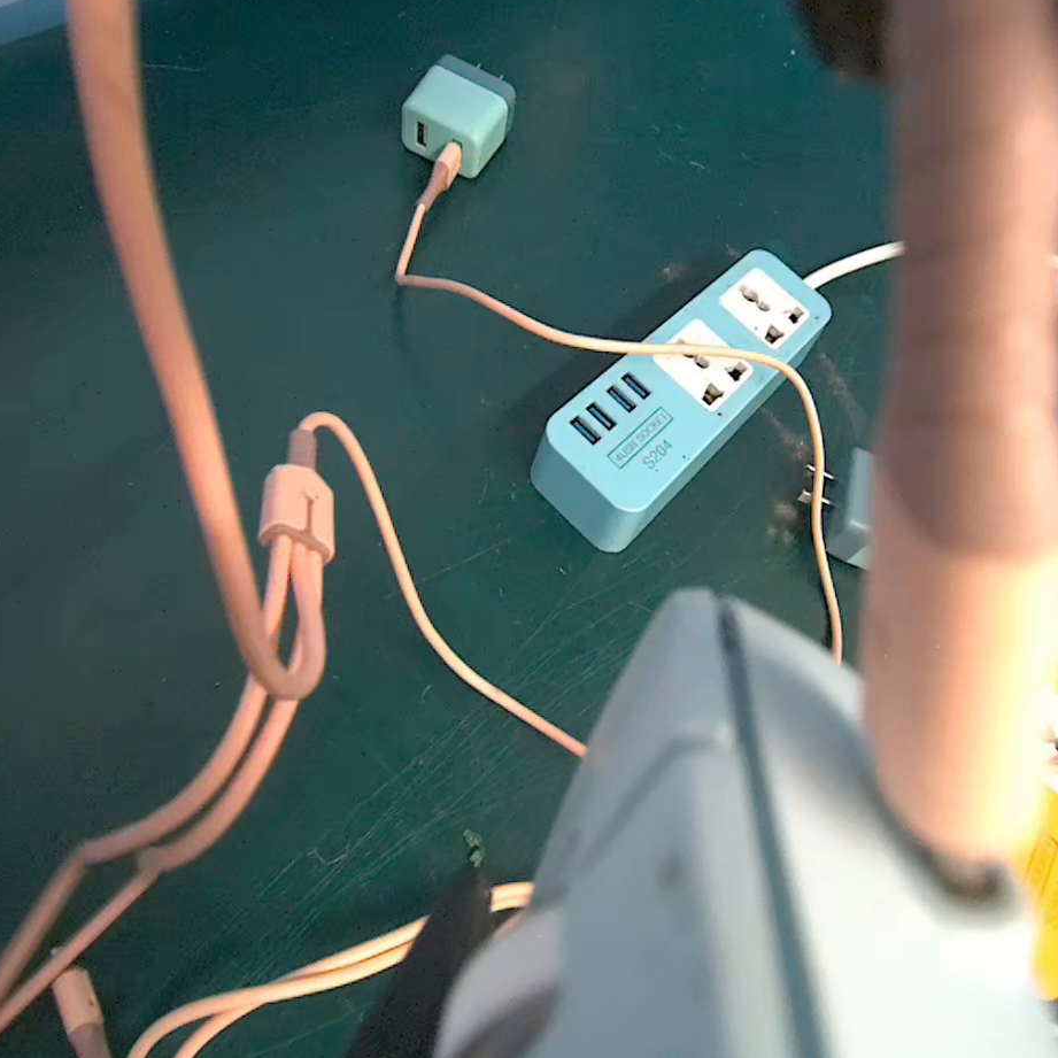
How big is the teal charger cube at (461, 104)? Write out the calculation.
Physical span ≈ 4.6 cm
Opposite edges: (436, 159), (479, 68)
Span in pixels = √((479 − 436)² + (159 − 68)²) = 101 px
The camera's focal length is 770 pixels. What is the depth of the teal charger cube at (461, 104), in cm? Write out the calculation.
Distance from the camera = focal length × physical span ÷ span in pixels = 770 × 4.6 ÷ 101 = 35.1 cm
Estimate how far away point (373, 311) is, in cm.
32.0
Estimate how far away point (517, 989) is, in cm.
6.7
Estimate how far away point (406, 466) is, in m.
0.290
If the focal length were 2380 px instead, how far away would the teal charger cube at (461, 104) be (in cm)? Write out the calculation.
Distance from the camera = focal length × physical span ÷ span in pixels = 2380 × 4.6 ÷ 101 = 108.4 cm
